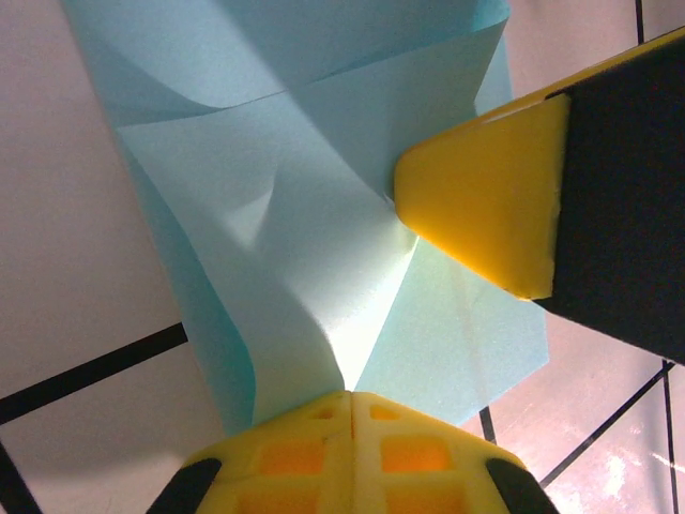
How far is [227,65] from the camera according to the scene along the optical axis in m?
0.078

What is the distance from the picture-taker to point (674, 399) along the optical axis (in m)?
0.184

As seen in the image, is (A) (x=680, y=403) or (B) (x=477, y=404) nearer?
(B) (x=477, y=404)

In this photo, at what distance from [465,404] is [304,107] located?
9.0 cm

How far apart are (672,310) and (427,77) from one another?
6.9cm

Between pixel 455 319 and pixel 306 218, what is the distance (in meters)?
0.051

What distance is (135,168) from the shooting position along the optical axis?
0.072 metres

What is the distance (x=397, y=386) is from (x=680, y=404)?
163mm

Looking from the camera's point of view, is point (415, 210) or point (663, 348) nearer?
point (663, 348)

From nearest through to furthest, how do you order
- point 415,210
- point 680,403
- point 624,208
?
point 624,208 < point 415,210 < point 680,403

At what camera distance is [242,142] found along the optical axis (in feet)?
0.265

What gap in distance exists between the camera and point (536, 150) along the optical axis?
64mm

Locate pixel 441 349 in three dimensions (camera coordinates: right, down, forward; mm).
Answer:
(27, 24, 112)

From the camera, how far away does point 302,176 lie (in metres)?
0.087

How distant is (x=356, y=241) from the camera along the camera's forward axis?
0.096 meters

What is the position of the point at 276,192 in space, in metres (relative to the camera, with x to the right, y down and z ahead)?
(-0.013, -0.014, 0.085)

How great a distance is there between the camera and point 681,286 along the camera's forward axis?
0.203 feet

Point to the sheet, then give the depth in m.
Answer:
[299, 268], 0.089 m
